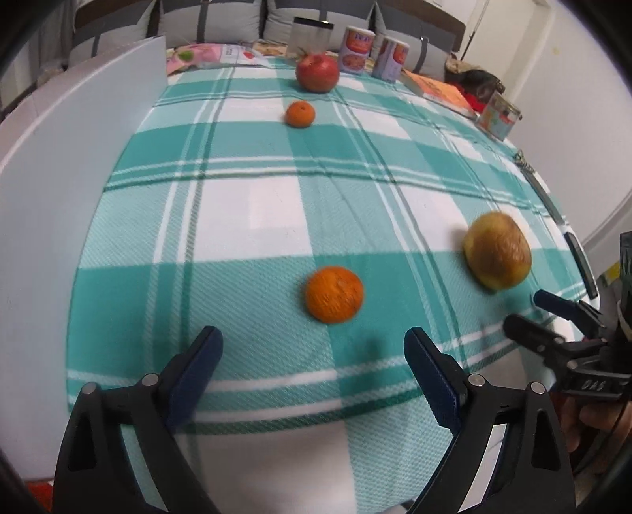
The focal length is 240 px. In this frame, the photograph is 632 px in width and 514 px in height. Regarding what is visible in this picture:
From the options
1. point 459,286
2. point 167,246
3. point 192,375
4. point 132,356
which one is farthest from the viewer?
point 459,286

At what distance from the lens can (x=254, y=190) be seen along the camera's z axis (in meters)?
0.176

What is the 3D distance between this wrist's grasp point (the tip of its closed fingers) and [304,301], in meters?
0.015

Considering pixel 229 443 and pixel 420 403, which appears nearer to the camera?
pixel 229 443

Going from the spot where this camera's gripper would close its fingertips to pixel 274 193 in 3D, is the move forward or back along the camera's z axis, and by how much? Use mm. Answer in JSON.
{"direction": "forward", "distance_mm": 47}

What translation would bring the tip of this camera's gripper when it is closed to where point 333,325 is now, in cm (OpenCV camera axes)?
(1.2, 0.1, 0.4)

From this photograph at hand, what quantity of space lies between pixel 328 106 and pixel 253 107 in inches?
4.04

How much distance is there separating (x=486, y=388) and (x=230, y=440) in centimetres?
11.4

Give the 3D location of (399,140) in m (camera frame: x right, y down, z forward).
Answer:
(0.112, -0.155, 0.272)

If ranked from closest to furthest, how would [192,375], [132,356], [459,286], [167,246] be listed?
1. [192,375]
2. [132,356]
3. [167,246]
4. [459,286]

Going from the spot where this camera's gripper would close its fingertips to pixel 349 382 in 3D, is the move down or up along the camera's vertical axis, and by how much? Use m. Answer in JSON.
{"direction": "down", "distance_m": 0.030}

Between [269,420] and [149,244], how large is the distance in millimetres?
130

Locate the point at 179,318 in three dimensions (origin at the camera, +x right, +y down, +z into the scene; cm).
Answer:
(-7.4, 3.2, 11.8)

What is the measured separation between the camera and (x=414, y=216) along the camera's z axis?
196 mm

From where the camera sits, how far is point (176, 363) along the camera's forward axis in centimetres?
7.5

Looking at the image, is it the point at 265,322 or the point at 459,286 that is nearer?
the point at 265,322

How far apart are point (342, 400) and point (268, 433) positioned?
4.2 cm

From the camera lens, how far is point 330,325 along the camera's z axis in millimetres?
134

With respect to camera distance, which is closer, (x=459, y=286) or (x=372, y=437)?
(x=372, y=437)

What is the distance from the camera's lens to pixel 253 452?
90 millimetres

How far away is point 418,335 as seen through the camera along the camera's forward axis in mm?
100

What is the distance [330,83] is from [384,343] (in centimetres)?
34.7

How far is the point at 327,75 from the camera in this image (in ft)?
0.902

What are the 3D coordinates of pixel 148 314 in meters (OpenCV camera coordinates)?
(-0.094, 0.030, 0.115)

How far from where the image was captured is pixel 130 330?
0.350ft

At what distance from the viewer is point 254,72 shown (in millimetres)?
336

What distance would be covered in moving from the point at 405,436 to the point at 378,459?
0.020m
